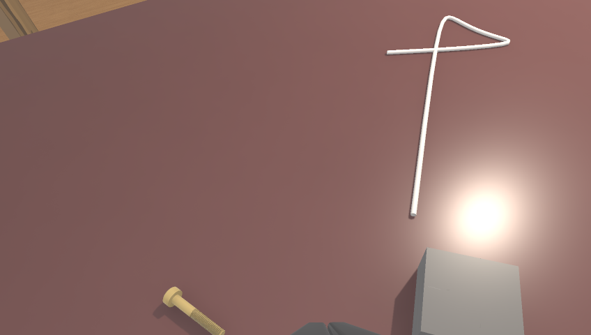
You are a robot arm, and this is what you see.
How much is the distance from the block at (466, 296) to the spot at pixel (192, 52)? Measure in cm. 34.6
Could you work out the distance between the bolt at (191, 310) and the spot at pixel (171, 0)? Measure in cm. 40.5
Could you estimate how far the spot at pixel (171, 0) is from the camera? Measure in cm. 48.3
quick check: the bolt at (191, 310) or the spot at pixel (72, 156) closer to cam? bolt at (191, 310)
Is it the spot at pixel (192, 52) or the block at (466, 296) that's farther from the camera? spot at pixel (192, 52)
